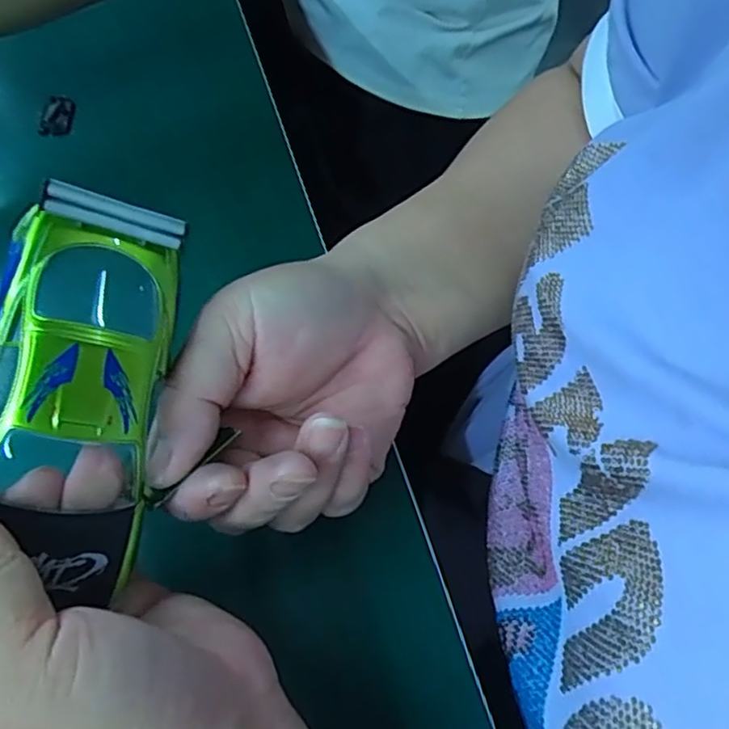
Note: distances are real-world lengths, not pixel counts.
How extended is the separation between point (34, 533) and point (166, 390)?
56mm

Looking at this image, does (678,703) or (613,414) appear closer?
(678,703)

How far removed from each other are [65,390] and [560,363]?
0.503 ft

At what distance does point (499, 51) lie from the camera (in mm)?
643

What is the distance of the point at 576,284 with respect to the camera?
0.698 feet

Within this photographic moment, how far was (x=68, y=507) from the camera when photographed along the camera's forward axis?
192mm

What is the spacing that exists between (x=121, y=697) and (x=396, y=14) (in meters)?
0.620

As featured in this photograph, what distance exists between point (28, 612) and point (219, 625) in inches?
2.32

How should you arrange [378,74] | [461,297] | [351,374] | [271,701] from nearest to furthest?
[271,701] < [351,374] < [461,297] < [378,74]

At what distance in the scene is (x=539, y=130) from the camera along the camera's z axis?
317 mm

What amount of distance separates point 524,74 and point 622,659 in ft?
2.166

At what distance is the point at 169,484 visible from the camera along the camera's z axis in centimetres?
20.8

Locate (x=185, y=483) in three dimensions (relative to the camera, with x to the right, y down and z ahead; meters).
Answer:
(-0.057, 0.038, 0.208)

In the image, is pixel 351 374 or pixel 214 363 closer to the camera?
pixel 214 363

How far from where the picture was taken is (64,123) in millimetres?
395

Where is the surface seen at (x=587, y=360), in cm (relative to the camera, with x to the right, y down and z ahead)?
(6.9, -0.1, 20.3)

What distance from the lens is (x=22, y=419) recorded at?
0.178 meters

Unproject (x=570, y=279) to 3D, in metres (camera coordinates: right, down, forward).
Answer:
(0.069, -0.028, 0.216)

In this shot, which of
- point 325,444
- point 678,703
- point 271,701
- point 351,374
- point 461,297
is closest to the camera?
point 678,703

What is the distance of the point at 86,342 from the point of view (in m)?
0.189

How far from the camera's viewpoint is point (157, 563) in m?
0.242

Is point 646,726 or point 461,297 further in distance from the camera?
point 461,297

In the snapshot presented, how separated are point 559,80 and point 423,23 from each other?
1.088 ft
